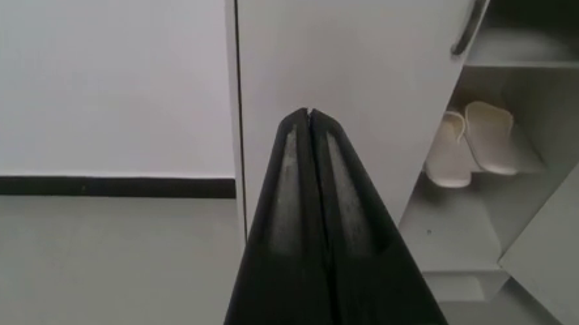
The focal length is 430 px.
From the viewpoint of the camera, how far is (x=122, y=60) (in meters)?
0.764

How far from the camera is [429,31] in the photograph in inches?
17.07

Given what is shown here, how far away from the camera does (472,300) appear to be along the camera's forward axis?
3.163 feet

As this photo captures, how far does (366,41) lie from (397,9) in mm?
43

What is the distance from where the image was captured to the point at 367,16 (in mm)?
415

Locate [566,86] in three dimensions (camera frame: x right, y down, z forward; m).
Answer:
(0.428, -0.118, 0.670)

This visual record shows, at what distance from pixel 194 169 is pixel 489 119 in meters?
0.624

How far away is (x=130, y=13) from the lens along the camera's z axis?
696 mm

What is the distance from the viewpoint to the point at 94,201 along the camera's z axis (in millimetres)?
1034

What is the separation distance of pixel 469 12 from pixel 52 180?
953 mm

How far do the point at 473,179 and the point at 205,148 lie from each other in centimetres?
59.7

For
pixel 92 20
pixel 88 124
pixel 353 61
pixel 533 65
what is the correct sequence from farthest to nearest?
pixel 88 124
pixel 92 20
pixel 533 65
pixel 353 61

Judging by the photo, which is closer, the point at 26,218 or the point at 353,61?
the point at 353,61

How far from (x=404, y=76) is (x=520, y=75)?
431mm

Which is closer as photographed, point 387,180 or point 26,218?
point 387,180

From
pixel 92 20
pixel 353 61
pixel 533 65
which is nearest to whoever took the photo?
pixel 353 61

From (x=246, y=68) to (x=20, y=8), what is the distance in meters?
0.491

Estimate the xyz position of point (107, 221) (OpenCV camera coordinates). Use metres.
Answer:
(-0.431, 0.139, 1.006)

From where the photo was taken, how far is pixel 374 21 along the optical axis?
1.375 ft

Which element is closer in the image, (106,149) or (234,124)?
(234,124)

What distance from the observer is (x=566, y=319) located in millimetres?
775

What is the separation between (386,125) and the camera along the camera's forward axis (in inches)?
20.87

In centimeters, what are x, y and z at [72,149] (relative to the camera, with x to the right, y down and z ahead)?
(-48.1, -2.9, 93.0)
